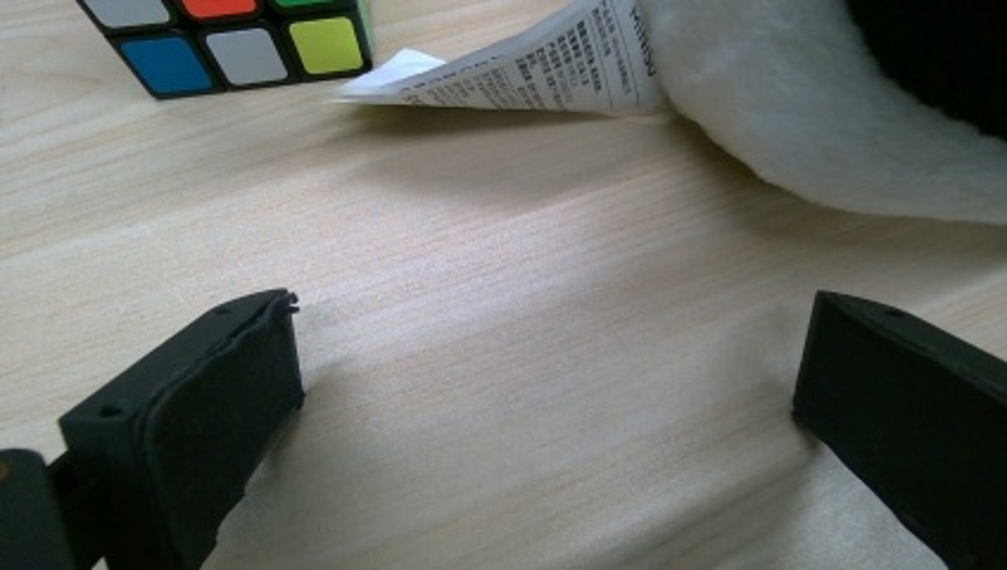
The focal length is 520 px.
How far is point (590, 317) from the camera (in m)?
0.104
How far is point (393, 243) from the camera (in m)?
0.112
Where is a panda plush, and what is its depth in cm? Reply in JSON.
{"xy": [844, 89], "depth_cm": 7.4}
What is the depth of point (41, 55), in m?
0.138
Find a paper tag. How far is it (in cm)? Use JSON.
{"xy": [575, 65], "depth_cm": 10.7}
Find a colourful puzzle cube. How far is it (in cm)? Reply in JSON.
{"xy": [198, 46], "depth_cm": 11.8}
